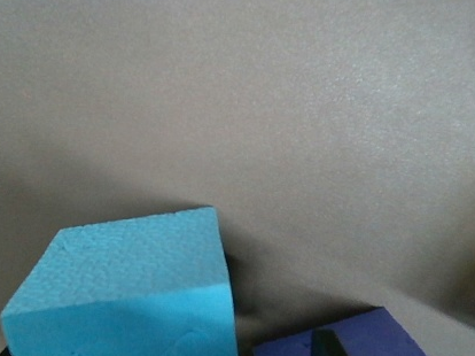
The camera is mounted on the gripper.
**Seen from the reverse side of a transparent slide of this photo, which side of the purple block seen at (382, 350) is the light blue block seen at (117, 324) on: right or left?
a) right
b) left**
a

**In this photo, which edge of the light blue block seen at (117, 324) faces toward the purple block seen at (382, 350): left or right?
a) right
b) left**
a

